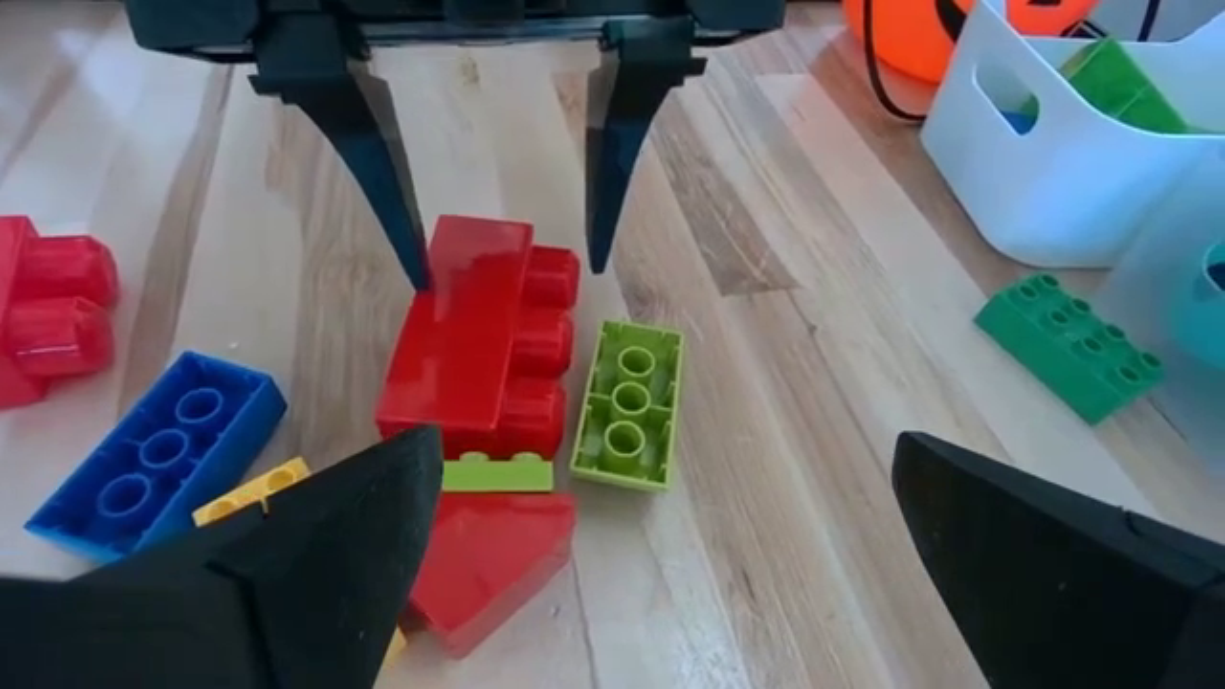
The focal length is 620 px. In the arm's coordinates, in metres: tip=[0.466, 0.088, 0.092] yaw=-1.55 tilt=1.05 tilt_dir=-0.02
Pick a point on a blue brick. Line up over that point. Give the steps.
Blue brick: pixel (180, 448)
Where the gripper would land: (619, 625)
Offset right in the image ≈ -0.140 m
Offset up in the image ≈ 0.043 m
Image right, in the arm's axes = (cos(yaw), sin(yaw)) = (cos(-1.55), sin(-1.55)) = (0.021, -1.000)
Image up, in the arm's axes = (-sin(yaw), cos(yaw)) = (1.000, 0.021)
Move = offset right × image right + offset up × image up = -0.140 × (0.021, -1.000) + 0.043 × (1.000, 0.021) = (0.040, 0.141) m
Goal = tip + move = (0.466, 0.088) + (0.040, 0.141) = (0.506, 0.229) m
Length of the move = √(0.040² + 0.141²) = 0.147 m
Lined up before the move (within 0.02 m)? 0.147 ≥ 0.02, so no
